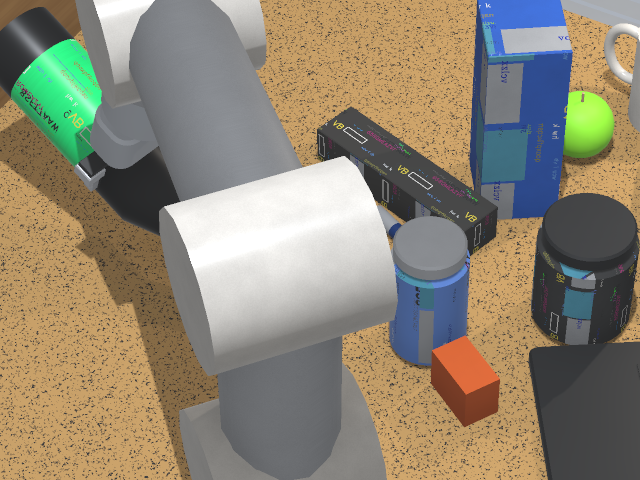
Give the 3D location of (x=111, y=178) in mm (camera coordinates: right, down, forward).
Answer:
(-176, -52, 1593)

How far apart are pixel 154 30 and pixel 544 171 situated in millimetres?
450

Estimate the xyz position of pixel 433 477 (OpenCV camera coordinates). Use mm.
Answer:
(90, 188, 1492)

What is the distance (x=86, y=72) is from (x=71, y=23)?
0.839 feet

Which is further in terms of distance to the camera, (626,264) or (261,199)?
(626,264)

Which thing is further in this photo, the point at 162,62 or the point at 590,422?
the point at 590,422

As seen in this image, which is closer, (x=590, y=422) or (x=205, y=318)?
(x=205, y=318)

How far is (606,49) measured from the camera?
1.761m

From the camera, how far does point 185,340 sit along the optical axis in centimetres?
159.5

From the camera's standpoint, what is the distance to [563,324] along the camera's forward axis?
5.116 feet

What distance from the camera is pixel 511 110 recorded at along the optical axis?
62.42 inches

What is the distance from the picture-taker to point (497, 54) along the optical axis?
154.2cm

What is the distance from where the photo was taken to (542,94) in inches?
61.98

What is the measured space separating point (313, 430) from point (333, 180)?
0.627 feet

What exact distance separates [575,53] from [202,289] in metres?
0.830

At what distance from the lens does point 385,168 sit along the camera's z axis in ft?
5.494

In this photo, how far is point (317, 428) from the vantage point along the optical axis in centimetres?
124.0
